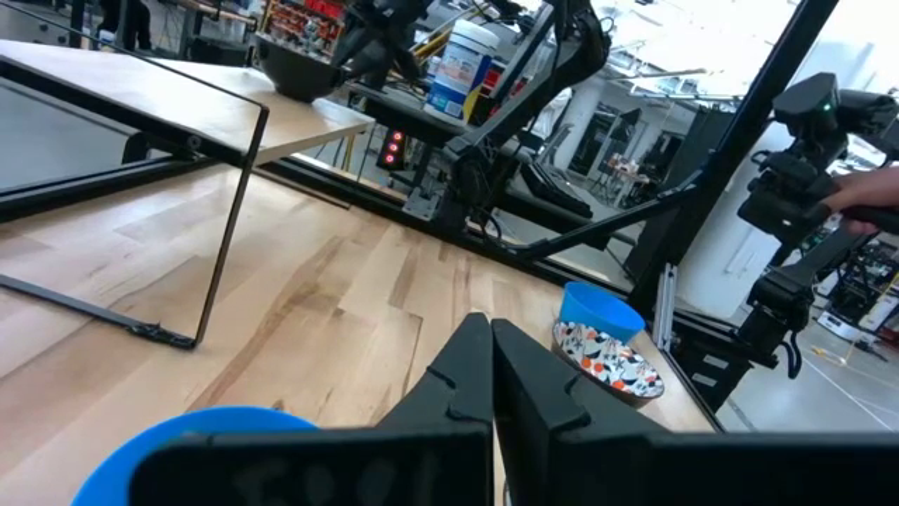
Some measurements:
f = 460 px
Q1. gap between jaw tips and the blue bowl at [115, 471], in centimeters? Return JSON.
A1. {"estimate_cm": 18.7}

